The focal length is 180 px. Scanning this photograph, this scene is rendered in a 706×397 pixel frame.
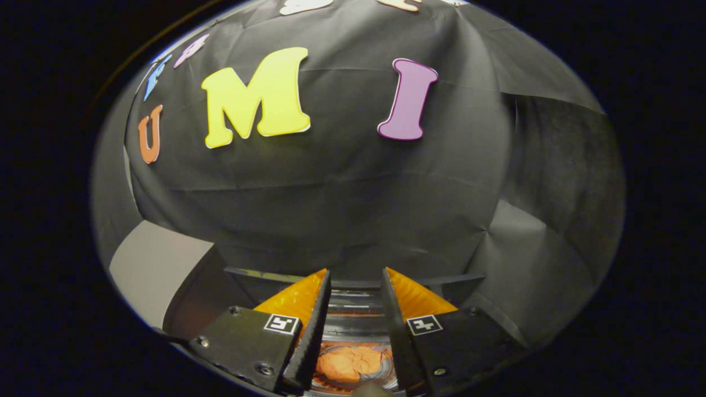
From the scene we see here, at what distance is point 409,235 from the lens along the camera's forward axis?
2.130ft

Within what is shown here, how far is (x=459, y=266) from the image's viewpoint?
1.797ft

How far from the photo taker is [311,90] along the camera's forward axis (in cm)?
37.7

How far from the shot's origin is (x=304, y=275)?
2.448 feet

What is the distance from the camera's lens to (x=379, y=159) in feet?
1.657

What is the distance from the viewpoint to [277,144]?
0.450 metres

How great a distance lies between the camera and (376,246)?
2.215 ft

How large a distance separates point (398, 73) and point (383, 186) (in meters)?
0.394

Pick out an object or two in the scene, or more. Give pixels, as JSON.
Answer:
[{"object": "washing machine", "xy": [260, 274]}, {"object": "pale grey panel", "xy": [152, 265]}, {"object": "cloth", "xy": [518, 260]}]

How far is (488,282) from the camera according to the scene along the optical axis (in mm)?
425

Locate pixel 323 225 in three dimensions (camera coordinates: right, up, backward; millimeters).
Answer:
(-102, -104, -606)

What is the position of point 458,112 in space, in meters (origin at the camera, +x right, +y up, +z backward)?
(0.303, 0.289, -0.402)

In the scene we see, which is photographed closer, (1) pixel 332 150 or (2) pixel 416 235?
(1) pixel 332 150

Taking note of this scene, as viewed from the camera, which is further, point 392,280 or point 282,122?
point 282,122

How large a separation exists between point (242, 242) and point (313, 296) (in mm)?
701

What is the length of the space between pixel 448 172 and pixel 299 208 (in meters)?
0.487

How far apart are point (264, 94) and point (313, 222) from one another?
1.590 feet

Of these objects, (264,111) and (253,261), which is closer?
(264,111)
